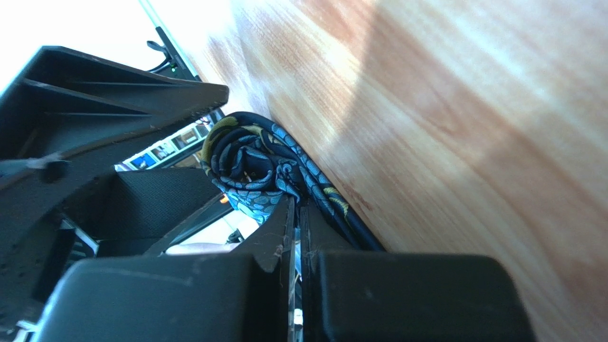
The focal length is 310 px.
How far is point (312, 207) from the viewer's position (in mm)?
128

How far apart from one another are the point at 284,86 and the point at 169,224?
4.66 inches

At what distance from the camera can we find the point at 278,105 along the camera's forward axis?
13.2 centimetres

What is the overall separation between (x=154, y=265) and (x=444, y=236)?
0.197ft

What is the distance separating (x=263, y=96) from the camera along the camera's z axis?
0.148 metres

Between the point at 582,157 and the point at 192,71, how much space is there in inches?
18.13

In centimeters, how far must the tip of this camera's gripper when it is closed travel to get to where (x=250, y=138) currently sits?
4.1

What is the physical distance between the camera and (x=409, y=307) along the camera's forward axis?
1.21 inches

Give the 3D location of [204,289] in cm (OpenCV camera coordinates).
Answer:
(-1.0, 1.3, 3.2)

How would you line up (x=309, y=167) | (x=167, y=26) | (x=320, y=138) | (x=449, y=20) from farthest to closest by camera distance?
(x=167, y=26)
(x=309, y=167)
(x=320, y=138)
(x=449, y=20)

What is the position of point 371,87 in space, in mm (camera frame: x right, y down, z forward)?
(15, -17, 63)

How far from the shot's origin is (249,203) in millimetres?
148

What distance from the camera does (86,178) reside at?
119mm

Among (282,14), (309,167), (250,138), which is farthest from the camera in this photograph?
(250,138)

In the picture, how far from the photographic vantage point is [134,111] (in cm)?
13.6

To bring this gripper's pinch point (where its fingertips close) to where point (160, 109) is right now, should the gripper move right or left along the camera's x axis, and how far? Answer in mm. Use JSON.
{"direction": "left", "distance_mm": 63}

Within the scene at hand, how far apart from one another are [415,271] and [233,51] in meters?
0.144

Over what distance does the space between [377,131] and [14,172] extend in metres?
0.113

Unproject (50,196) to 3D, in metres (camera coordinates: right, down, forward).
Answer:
(-0.090, 0.009, 0.109)

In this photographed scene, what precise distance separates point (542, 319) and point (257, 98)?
14.0cm

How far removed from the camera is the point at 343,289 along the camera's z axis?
0.032m

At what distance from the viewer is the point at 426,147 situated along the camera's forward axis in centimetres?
5.7

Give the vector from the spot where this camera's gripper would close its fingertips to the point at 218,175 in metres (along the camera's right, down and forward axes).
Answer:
(-0.040, -0.015, 0.001)

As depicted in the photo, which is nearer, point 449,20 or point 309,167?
point 449,20

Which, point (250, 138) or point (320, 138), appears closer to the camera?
point (320, 138)

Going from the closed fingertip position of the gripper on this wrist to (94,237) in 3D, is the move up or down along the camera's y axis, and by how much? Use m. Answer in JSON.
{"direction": "down", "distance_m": 0.021}

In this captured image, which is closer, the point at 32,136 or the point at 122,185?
the point at 32,136
